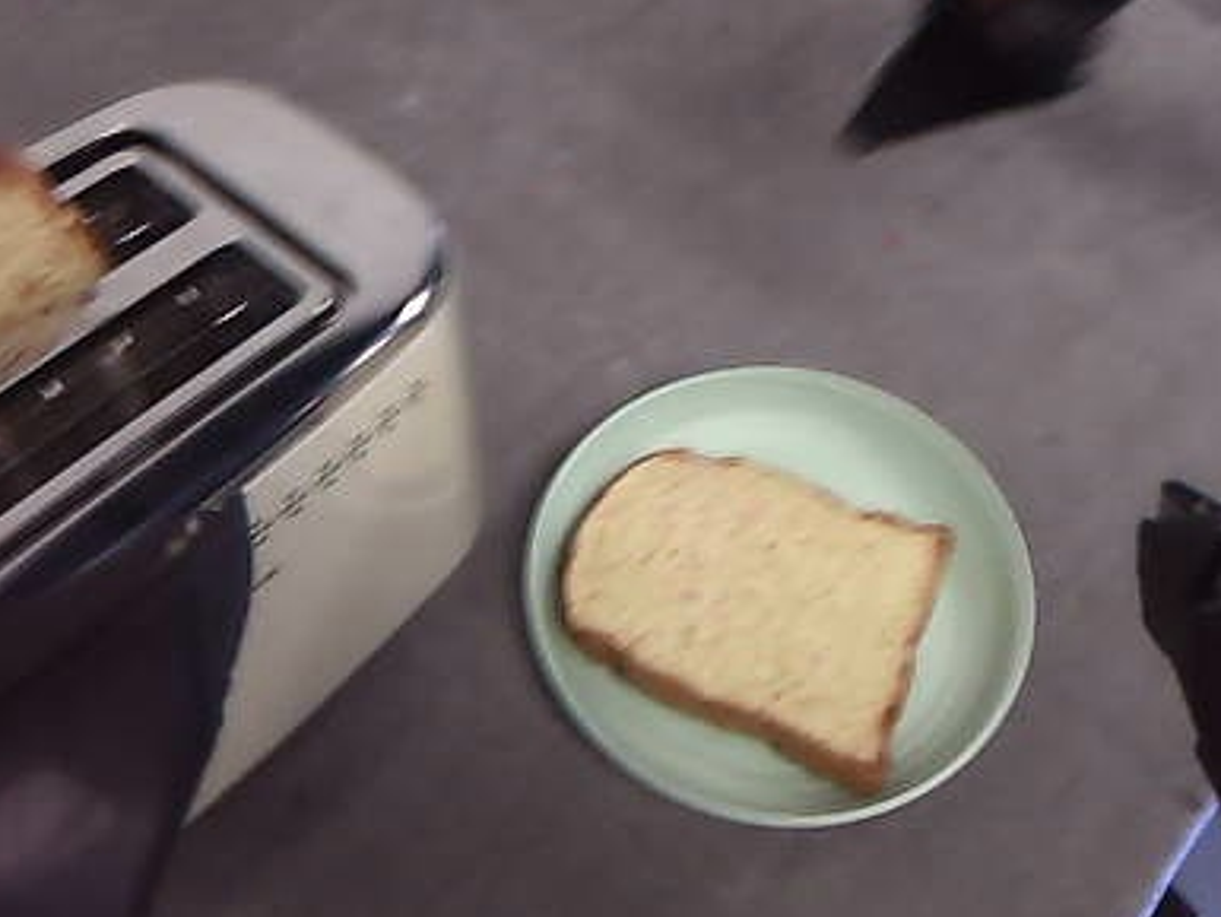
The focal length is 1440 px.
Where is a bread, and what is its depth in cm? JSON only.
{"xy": [753, 601], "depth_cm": 55.6}
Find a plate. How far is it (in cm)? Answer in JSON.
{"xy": [822, 426], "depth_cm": 63.1}
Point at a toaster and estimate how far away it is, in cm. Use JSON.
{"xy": [258, 353], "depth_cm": 43.8}
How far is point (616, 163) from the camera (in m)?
0.75
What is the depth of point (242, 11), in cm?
81.1
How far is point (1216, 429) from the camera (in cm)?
65.6
